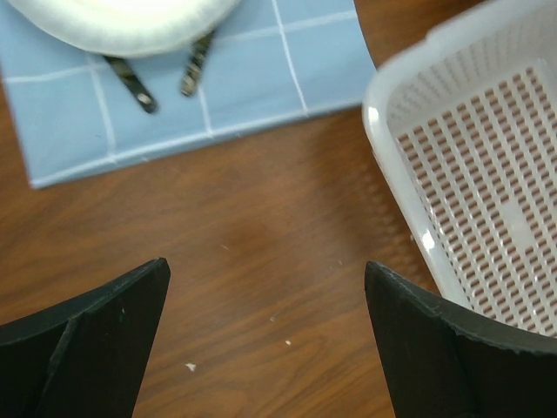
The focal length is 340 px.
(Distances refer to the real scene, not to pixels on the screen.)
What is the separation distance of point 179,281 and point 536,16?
1.083 ft

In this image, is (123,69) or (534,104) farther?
(534,104)

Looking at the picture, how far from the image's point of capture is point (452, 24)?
20.7cm

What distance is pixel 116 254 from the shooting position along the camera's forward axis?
0.948 feet

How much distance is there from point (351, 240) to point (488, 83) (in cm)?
19.4

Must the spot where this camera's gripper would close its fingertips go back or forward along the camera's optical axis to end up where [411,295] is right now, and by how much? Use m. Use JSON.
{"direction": "back", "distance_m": 0.045}

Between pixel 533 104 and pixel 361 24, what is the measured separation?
0.181m

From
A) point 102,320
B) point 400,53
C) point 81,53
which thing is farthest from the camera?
point 400,53

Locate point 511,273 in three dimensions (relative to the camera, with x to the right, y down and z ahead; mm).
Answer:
(218, 60, 323)

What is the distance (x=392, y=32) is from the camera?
311 millimetres

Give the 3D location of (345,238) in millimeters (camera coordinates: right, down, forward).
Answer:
(56, 24, 310)

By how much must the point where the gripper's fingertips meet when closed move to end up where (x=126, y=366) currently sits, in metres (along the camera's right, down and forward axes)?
(-0.043, 0.025, -0.040)

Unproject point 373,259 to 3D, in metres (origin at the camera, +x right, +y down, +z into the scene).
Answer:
(0.083, 0.044, 0.313)

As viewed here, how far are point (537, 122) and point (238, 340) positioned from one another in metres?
0.348

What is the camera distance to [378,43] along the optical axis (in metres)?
0.310

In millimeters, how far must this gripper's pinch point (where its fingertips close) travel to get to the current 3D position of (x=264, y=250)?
155

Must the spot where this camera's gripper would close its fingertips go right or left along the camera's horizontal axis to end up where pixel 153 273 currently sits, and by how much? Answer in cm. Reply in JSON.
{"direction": "left", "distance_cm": 4.2}

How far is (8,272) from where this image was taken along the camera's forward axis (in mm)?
280

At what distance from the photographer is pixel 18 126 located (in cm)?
27.6

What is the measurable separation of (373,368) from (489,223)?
17.5 centimetres

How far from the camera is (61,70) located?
27.8 centimetres

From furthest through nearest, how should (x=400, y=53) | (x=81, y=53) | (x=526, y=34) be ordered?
(x=400, y=53) → (x=81, y=53) → (x=526, y=34)

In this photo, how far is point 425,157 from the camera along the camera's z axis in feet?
1.018

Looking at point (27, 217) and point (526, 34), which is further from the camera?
point (27, 217)

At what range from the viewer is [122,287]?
10.6cm

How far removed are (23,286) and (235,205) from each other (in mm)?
189

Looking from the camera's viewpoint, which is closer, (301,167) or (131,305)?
(131,305)
